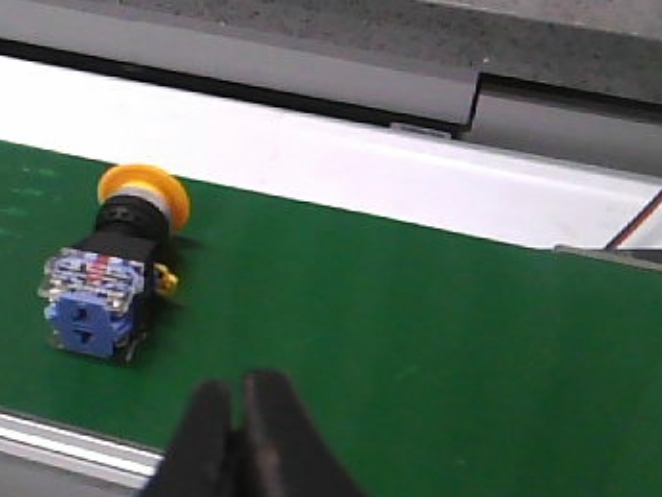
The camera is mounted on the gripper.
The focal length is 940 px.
* **the point at column 192, row 164 or the point at column 421, row 327 farther away:** the point at column 192, row 164
* **the point at column 511, row 29 camera range:** 54 cm
* **depth at the point at column 371, row 331:** 37 cm
